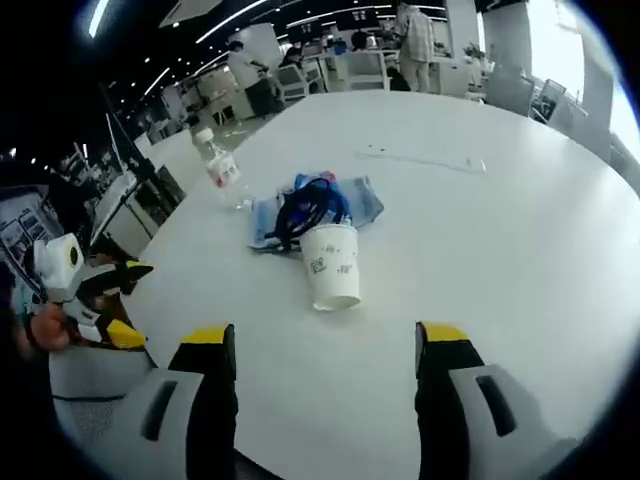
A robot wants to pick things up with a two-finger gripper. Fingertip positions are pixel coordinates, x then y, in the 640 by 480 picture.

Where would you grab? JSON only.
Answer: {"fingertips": [[297, 273], [367, 265]]}

